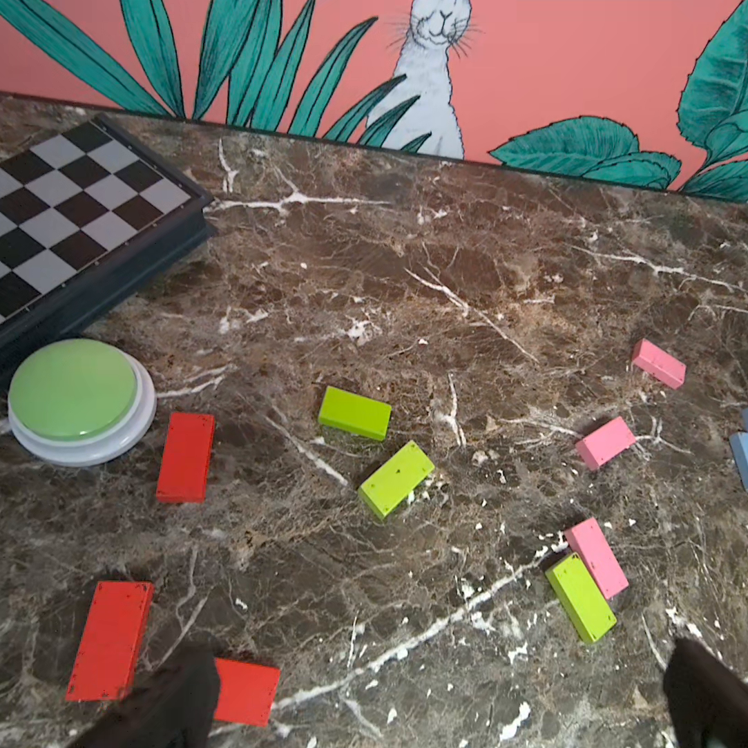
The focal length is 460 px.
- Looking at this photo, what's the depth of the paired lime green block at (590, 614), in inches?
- ~15.0 inches
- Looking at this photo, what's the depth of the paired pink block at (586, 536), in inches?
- ~16.2 inches
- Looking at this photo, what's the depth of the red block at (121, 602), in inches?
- ~11.4 inches
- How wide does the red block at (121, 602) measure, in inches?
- ~1.3 inches
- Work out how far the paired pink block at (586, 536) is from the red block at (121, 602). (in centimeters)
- ~35.1 centimeters
